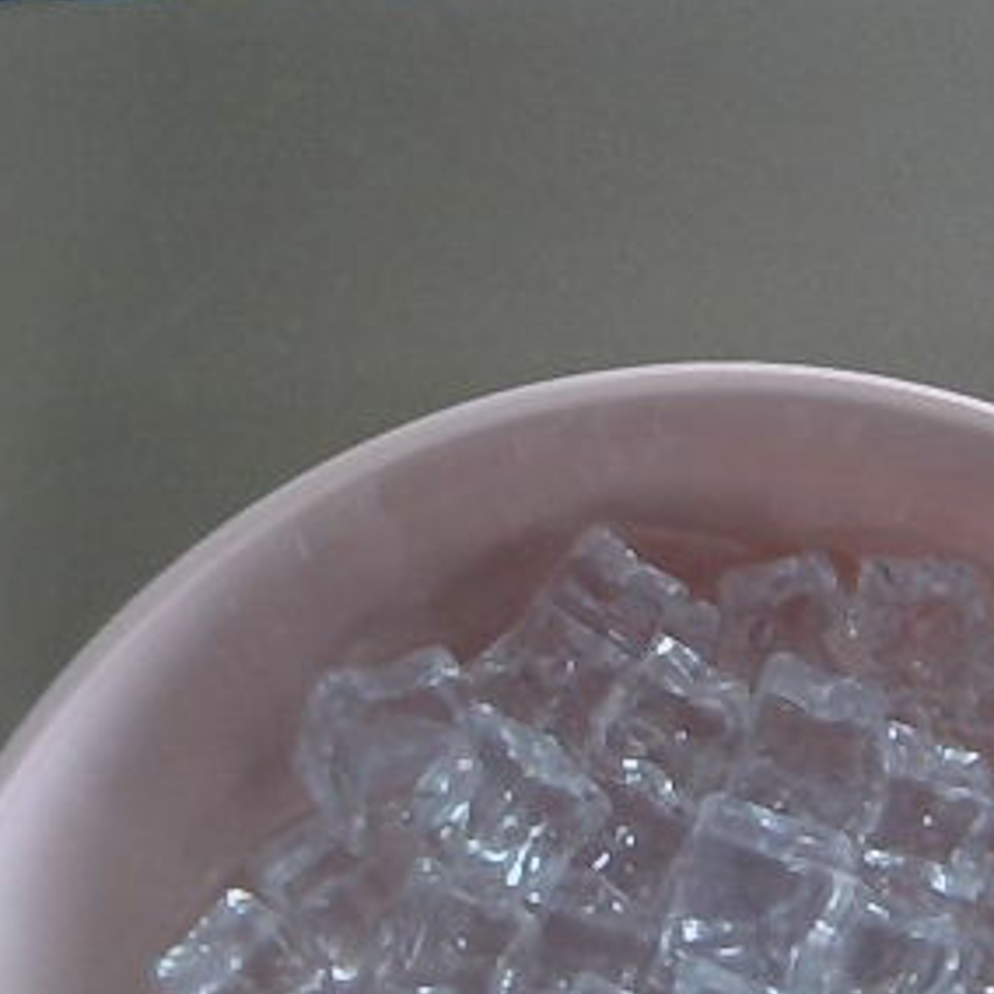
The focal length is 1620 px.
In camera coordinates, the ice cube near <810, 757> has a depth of 0.239 m.
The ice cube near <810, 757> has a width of 0.020 m.
